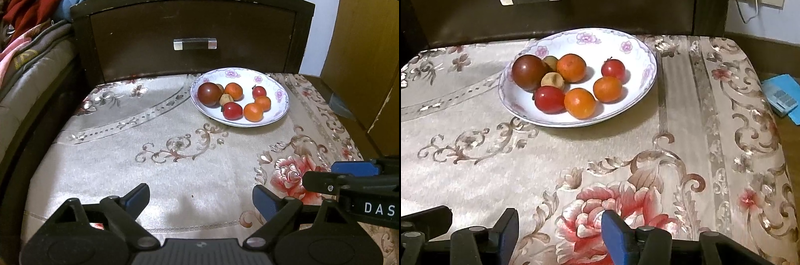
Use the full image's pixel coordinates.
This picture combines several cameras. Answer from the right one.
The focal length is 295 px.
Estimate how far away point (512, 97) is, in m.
0.327
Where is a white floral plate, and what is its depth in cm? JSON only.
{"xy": [633, 80], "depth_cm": 32.2}
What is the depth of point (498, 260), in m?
0.093
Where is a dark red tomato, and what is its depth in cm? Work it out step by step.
Position in the image: (529, 71)
Edge pixels: (518, 86), (538, 57)
Span in the image = sqrt((538 - 518)**2 + (86 - 57)**2) = 35 px
Actual span ~ 4.1 cm
Distance from the camera = focal length * actual span / span in the image = 295 * 4.1 / 35 = 34.6 cm
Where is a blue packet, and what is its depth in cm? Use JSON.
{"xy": [792, 99], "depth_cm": 62.6}
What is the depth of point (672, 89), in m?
0.318
